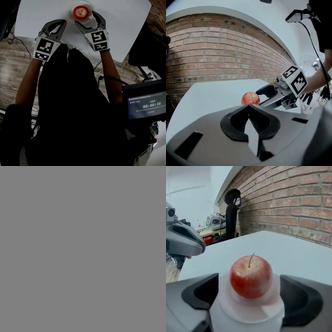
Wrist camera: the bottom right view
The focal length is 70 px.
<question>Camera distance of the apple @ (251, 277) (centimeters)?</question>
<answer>About 9.4 centimeters.</answer>
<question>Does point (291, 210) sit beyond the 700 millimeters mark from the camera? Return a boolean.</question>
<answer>False</answer>
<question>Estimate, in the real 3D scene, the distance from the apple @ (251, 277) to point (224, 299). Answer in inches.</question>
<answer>About 4.2 inches.</answer>
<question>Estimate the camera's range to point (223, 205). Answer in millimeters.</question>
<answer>About 1450 millimeters.</answer>
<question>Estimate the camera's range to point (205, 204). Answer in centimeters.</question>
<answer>About 173.4 centimeters.</answer>
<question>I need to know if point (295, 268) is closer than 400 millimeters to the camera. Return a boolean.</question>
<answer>True</answer>
